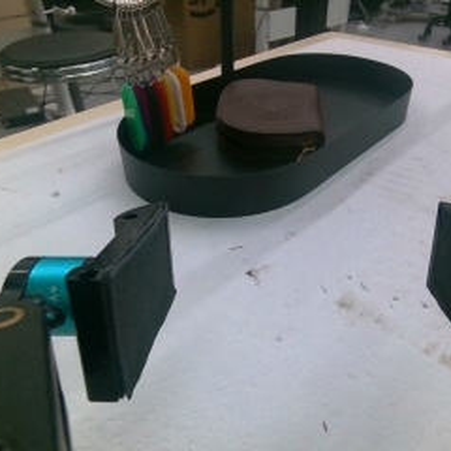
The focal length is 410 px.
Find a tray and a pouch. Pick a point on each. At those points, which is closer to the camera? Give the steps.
Tray: pixel (211, 181), depth: about 23.8 cm
Pouch: pixel (269, 117), depth: about 31.1 cm
Depths: 23.8 < 31.1
Answer: tray
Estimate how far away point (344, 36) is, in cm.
66.8
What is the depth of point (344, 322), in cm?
19.2
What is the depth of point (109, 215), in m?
0.257
